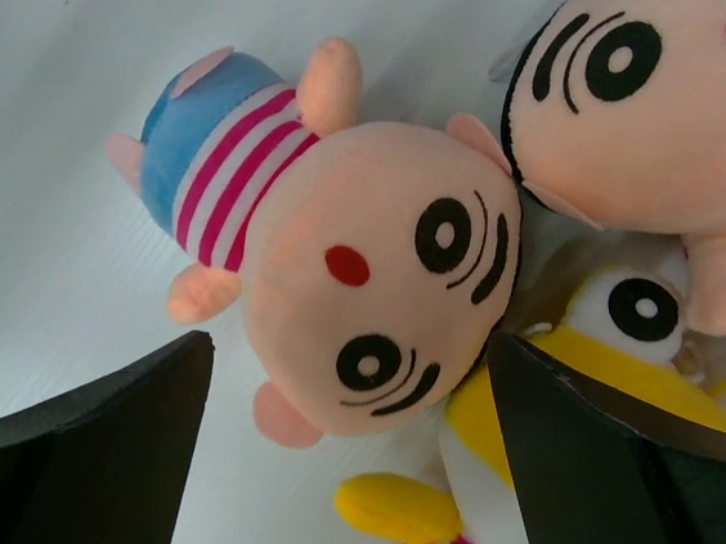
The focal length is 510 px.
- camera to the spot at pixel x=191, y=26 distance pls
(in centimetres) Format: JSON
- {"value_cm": 26.0}
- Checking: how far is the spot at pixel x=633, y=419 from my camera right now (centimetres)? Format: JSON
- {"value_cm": 8.4}
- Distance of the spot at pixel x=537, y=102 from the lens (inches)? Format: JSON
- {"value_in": 6.5}
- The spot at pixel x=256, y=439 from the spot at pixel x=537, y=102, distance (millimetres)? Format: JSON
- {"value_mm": 203}
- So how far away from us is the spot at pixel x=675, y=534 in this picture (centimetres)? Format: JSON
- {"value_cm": 6.4}
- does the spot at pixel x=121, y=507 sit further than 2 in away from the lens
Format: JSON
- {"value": true}
